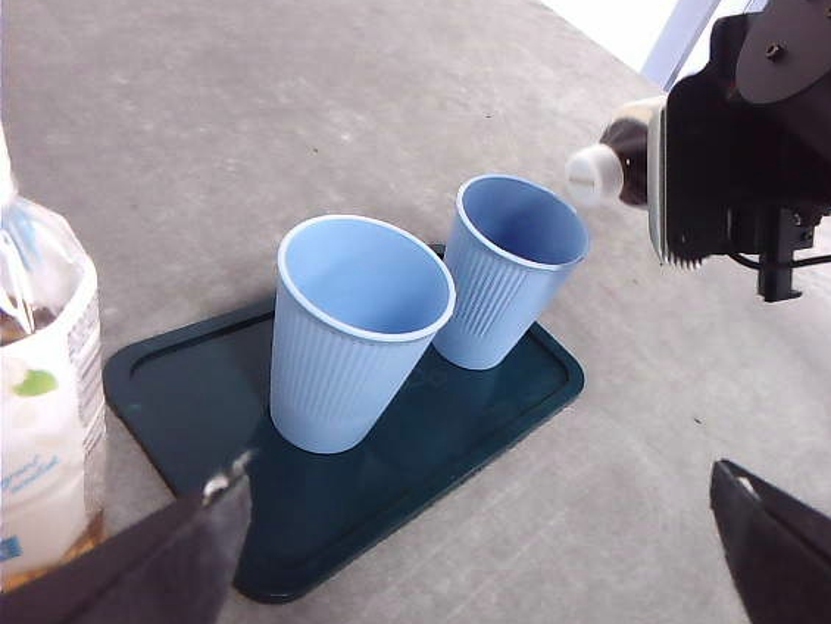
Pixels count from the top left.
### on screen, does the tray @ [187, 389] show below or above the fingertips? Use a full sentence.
The tray @ [187, 389] appears above the fingertips in the picture.

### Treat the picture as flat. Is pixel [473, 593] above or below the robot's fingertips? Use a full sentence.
Pixel [473, 593] appears below the robot's fingertips in the picture.

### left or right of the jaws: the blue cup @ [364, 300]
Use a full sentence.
With respect to the fingers, the blue cup @ [364, 300] is located on the left.

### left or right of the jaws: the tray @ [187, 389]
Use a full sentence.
With respect to the fingers, the tray @ [187, 389] is located on the left.

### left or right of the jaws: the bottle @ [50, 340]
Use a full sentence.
With respect to the fingers, the bottle @ [50, 340] is located on the left.

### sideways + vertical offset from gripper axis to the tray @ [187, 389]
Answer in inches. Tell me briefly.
It's 6.4 inches left and 3.6 inches down.

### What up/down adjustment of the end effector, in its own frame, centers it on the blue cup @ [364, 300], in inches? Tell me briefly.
It's 1.9 inches down.

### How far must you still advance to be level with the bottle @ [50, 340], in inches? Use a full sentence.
Only counting the approach direction, the bottle @ [50, 340] is forward of the fingertip plane by 2.2 inches.

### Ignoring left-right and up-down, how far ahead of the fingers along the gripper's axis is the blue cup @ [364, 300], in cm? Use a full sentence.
In the pointing direction, the distance still to close between the jaws and the blue cup @ [364, 300] is 24.9 centimetres.

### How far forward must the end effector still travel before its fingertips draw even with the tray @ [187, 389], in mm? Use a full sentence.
In the pointing direction, the distance still to close between the jaws and the tray @ [187, 389] is 227 millimetres.

